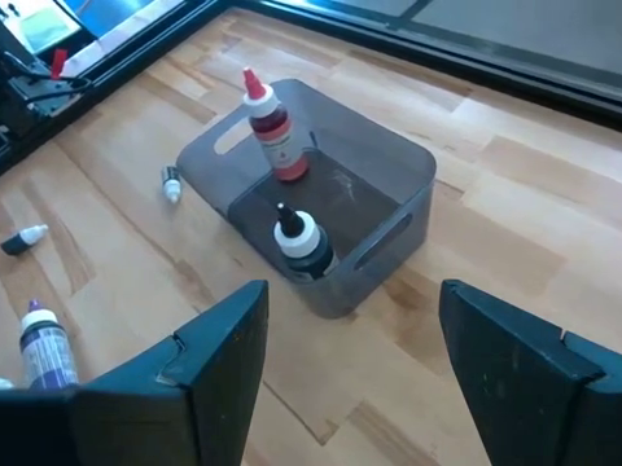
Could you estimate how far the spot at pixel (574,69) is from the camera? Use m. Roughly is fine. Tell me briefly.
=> It's about 0.45 metres away.
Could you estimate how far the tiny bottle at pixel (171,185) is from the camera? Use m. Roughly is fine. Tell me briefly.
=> It's about 0.46 metres away.
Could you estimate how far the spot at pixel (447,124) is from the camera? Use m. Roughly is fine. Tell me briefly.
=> It's about 0.42 metres away.
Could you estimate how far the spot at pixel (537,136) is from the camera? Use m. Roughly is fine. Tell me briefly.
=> It's about 0.38 metres away.
